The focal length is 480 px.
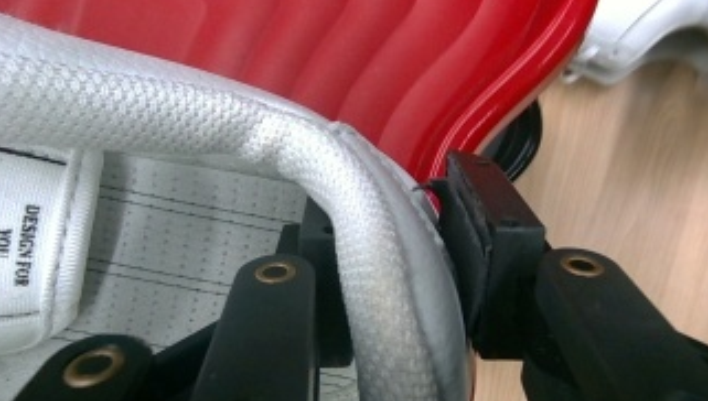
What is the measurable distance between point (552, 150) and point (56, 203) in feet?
1.468

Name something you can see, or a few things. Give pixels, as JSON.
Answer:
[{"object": "white sneaker", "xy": [124, 122]}]

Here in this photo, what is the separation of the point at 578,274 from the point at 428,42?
145 mm

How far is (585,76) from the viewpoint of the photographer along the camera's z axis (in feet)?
1.548

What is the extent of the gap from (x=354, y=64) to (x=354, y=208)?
13.1cm

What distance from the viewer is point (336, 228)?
0.088 m

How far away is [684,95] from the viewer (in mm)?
446

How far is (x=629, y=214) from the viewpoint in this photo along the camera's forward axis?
44.5cm

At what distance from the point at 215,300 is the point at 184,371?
6.7 centimetres

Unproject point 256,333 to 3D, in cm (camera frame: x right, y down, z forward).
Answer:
(-1.3, 1.7, 6.2)

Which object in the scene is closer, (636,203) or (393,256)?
(393,256)

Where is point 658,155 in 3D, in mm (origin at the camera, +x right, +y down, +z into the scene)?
(290, -43, 445)

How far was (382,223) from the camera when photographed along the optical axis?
84 millimetres

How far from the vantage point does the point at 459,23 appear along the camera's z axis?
195mm

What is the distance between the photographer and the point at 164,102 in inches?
3.50

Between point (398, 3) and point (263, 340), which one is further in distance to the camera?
point (398, 3)

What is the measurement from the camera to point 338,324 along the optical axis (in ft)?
0.279
